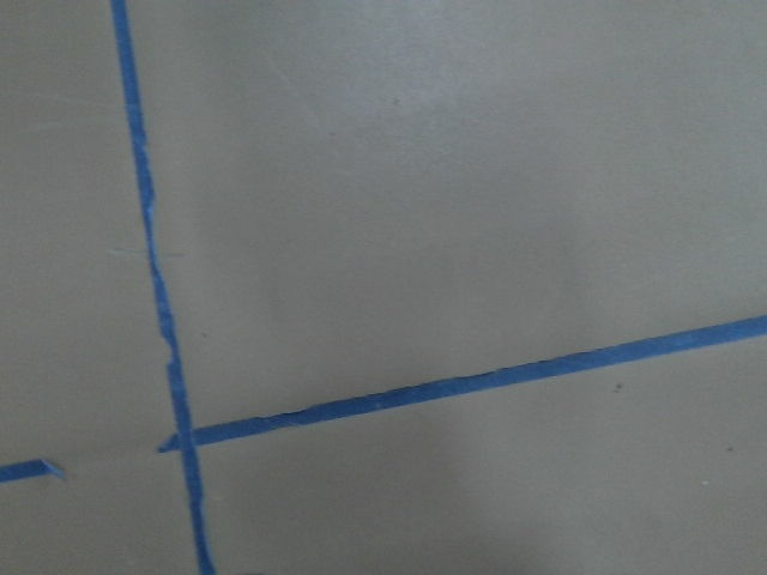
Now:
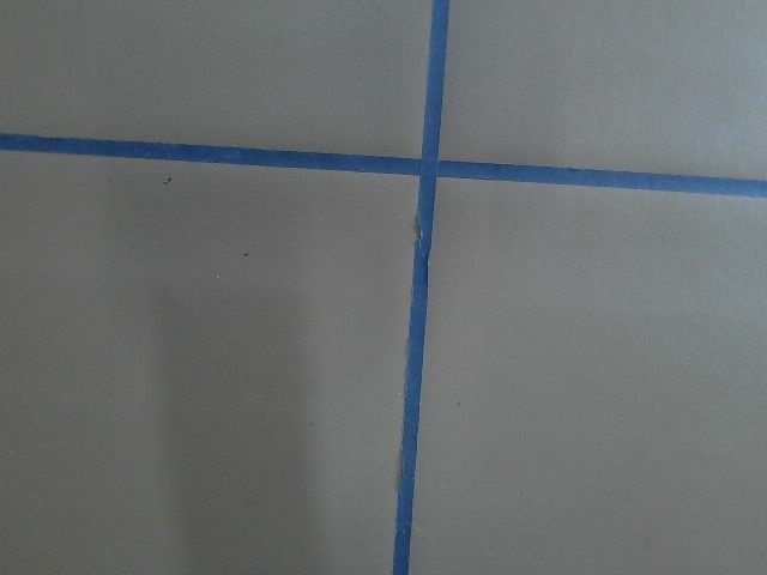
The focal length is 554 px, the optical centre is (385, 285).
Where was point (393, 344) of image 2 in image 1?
out of view
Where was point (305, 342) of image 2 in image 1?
out of view
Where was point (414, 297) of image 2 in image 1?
out of view
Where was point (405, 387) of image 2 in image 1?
out of view
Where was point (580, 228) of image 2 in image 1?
out of view
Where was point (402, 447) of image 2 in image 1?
out of view
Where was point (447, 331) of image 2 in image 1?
out of view
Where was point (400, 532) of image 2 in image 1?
out of view
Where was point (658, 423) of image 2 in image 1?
out of view
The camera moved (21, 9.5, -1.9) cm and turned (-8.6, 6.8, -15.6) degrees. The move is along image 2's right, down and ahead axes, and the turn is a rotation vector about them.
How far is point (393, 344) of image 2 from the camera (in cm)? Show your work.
Match in image 1: out of view, so can't triangulate
Depth by eye ~ 34.7 cm
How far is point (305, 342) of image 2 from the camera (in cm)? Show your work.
Match in image 1: out of view, so can't triangulate
Depth by eye ~ 34.7 cm
